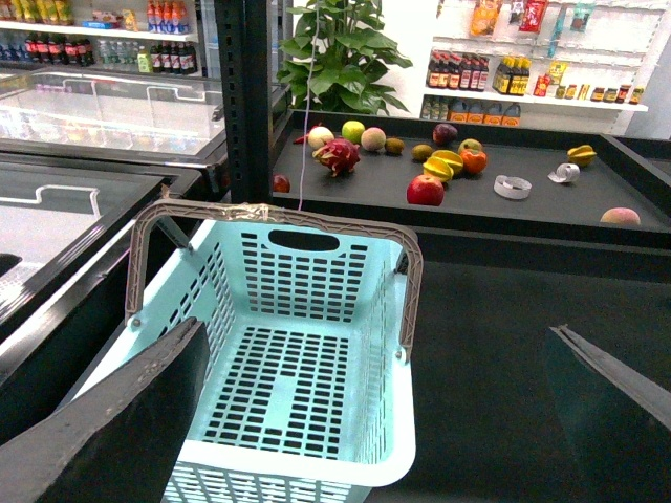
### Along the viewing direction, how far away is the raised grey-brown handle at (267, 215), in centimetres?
40.0

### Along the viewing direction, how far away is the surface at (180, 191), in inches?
30.2

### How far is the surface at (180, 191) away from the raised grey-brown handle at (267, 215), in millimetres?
436

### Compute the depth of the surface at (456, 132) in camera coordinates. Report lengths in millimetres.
1523

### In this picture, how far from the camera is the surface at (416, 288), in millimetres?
397

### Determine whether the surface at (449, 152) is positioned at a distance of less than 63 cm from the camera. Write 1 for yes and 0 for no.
0

